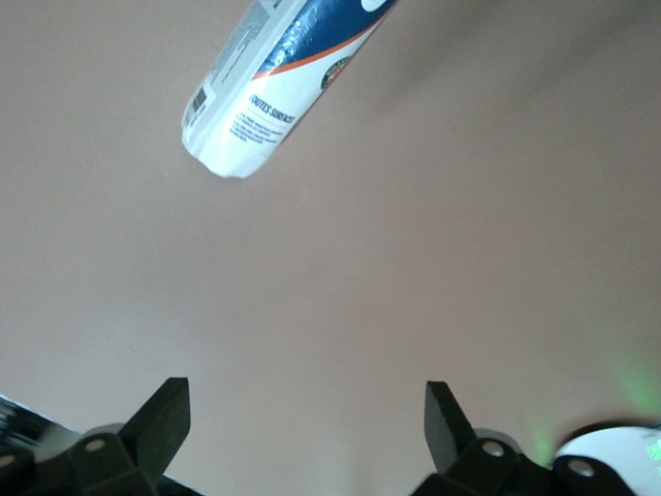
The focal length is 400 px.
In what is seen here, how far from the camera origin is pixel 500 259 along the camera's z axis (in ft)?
1.38

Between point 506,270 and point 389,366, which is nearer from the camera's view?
point 506,270

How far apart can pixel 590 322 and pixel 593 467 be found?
43.2 cm

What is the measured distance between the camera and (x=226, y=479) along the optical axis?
0.74 metres

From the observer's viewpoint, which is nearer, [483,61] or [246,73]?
[246,73]

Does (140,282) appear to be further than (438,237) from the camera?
Yes

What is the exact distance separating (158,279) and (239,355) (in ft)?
0.49

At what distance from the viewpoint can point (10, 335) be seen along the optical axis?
551 mm

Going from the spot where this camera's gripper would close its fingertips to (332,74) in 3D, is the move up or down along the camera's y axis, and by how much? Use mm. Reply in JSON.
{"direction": "up", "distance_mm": 187}

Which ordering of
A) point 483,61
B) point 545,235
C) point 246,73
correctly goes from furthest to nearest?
point 545,235 → point 483,61 → point 246,73

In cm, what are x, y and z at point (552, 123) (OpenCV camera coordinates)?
(18.6, -11.0, 33.8)

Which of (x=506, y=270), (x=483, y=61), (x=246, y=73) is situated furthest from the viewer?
(x=506, y=270)

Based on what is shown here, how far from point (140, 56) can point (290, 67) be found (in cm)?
15.8

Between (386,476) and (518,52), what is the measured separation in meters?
0.66

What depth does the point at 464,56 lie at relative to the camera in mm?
315

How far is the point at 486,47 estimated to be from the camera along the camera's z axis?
31.0 cm

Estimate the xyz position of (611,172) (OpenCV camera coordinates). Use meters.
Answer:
(0.251, -0.072, 0.357)

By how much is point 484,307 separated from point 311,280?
0.657 feet

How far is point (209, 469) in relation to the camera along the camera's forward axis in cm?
71.9

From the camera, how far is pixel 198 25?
12.51 inches

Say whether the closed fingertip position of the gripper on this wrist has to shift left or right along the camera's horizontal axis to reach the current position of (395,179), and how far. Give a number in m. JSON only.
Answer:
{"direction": "right", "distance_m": 0.068}

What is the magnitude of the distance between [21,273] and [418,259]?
47.6 cm

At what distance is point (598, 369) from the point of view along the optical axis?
0.50m

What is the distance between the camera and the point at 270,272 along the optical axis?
17.83 inches

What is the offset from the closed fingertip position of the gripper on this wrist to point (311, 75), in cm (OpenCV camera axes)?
(-0.5, -18.2, 10.6)

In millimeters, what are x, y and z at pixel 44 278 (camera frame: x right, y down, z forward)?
(-353, 32, 485)

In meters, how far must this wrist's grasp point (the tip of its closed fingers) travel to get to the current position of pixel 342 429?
0.50
